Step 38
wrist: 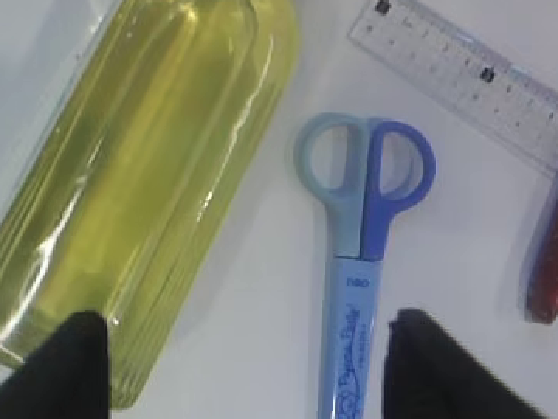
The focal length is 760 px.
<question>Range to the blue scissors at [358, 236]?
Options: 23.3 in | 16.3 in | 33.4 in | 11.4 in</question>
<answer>11.4 in</answer>
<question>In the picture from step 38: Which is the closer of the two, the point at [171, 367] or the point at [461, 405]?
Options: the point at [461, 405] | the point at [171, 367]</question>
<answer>the point at [461, 405]</answer>
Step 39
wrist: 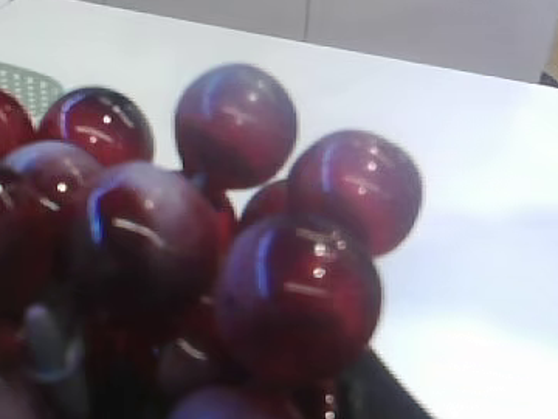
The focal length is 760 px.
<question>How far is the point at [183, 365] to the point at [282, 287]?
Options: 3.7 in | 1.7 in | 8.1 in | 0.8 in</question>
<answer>0.8 in</answer>
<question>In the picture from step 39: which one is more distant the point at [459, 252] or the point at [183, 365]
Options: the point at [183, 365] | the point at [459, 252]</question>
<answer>the point at [459, 252]</answer>
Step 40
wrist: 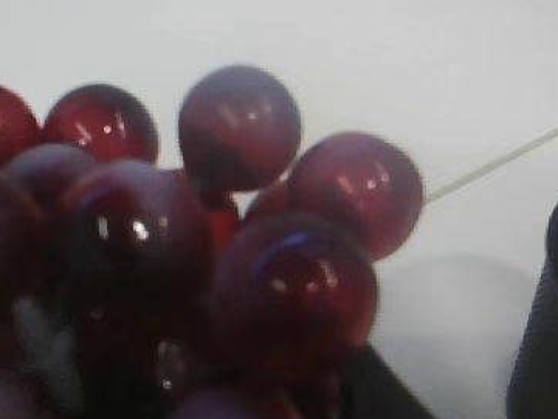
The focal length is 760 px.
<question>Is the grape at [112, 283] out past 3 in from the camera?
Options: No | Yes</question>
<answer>Yes</answer>
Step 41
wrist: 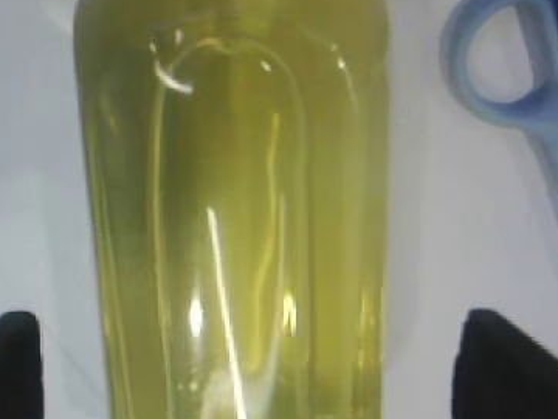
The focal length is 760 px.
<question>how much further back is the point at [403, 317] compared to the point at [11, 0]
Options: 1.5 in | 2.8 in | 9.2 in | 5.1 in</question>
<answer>1.5 in</answer>
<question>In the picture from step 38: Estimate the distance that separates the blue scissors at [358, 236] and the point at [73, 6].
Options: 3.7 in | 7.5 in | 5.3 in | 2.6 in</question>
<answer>5.3 in</answer>
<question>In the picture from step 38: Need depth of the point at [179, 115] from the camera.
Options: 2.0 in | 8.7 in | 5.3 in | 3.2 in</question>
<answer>8.7 in</answer>
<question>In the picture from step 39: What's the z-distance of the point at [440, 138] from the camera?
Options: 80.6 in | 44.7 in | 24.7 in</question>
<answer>24.7 in</answer>
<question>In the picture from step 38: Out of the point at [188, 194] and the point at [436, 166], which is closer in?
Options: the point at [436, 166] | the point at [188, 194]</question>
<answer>the point at [188, 194]</answer>
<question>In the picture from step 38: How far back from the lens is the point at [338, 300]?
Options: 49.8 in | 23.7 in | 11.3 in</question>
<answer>11.3 in</answer>
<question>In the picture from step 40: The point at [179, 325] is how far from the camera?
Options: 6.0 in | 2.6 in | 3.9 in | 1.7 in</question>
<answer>3.9 in</answer>
